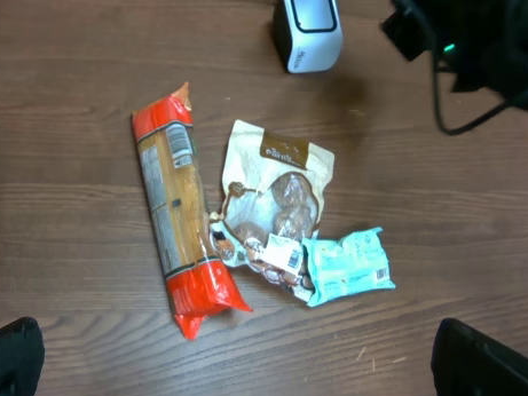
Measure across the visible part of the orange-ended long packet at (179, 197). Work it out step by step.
Real span ≈ 26.9 cm
Opposite edges: (153, 103), (213, 314)
Span in pixels = sqrt((213 - 153)^2 + (314 - 103)^2) = 219 px
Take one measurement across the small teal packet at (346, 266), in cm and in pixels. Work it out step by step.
Real span ≈ 7.0 cm
Opposite edges: (342, 238), (351, 294)
Span in pixels = sqrt((351 - 342)^2 + (294 - 238)^2) = 57 px
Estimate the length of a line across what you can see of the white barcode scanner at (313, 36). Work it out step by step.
Real span ≈ 11.2 cm
Opposite edges: (273, 36), (341, 36)
Span in pixels = 341 - 273 = 68 px
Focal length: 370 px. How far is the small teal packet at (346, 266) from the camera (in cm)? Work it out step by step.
Depth = focal length * real span / span in pixels = 370 * 7.0 / 57 = 45.4 cm
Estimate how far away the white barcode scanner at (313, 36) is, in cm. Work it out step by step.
Depth = focal length * real span / span in pixels = 370 * 11.2 / 68 = 60.9 cm
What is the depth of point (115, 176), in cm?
47.4
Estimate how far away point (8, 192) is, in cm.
44.0
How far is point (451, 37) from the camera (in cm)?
34.9
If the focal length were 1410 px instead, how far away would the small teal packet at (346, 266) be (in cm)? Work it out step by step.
Depth = focal length * real span / span in pixels = 1410 * 7.0 / 57 = 173.2 cm
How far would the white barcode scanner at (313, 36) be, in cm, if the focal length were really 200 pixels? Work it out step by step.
Depth = focal length * real span / span in pixels = 200 * 11.2 / 68 = 32.9 cm
